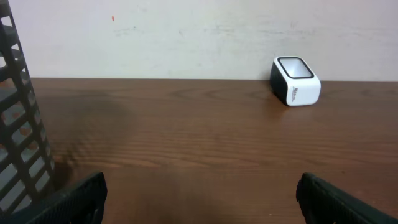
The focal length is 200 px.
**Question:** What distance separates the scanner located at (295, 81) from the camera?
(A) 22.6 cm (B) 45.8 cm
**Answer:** B

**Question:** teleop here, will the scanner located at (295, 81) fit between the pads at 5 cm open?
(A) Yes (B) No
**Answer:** B

